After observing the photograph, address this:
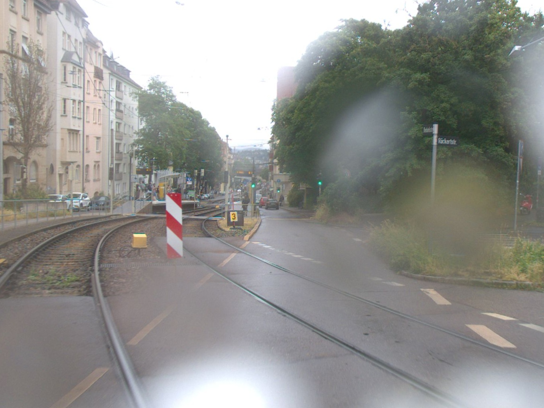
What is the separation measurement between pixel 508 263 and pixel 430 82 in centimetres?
1979

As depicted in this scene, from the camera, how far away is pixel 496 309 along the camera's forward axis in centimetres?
863

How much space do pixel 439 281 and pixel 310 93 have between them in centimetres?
4178

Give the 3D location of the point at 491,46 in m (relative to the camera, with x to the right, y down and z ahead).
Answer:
(9.81, -6.69, 28.20)

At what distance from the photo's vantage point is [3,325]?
685cm

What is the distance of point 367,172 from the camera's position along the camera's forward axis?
35.0m

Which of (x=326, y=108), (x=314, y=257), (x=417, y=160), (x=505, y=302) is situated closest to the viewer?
(x=505, y=302)

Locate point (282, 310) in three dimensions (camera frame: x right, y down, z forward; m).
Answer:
(0.13, 1.27, 8.05)

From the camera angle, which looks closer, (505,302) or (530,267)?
(505,302)

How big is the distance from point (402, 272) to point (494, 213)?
24.6 m

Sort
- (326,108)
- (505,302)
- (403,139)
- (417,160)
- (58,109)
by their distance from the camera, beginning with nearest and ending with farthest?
1. (505,302)
2. (417,160)
3. (403,139)
4. (326,108)
5. (58,109)

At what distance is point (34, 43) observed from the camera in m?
56.0

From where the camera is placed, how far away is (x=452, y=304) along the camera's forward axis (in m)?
8.92

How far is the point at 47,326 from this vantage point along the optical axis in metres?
6.74

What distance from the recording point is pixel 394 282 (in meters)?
10.8

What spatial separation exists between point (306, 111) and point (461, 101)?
2525 cm

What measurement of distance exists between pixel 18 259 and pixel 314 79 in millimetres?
40572

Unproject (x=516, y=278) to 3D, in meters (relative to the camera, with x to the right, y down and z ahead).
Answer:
(4.34, 1.26, 11.24)

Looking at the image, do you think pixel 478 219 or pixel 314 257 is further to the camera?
pixel 478 219

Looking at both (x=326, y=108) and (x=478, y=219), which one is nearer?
(x=478, y=219)

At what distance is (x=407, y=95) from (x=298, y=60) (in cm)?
2591

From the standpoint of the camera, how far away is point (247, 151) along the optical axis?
10.5m

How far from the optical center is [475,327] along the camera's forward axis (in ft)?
23.8
